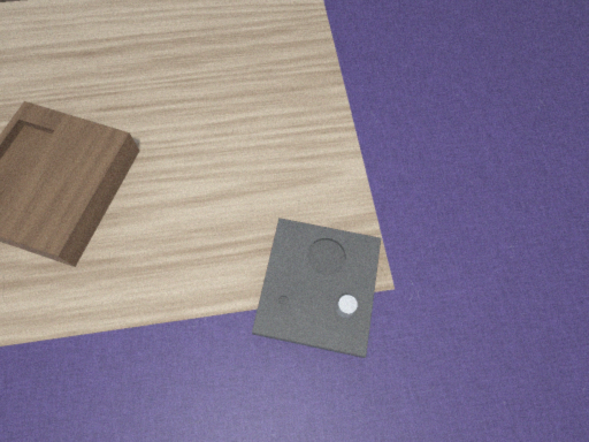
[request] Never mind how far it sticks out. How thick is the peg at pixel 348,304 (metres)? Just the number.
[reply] 0.013
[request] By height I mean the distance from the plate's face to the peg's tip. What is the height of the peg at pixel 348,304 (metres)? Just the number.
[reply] 0.016
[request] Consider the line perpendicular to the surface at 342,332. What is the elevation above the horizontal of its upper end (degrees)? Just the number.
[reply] 90
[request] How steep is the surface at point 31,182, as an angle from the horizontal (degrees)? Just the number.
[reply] 0
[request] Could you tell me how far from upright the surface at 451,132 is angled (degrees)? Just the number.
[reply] 90
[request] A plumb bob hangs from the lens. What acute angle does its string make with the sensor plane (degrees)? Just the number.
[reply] 67
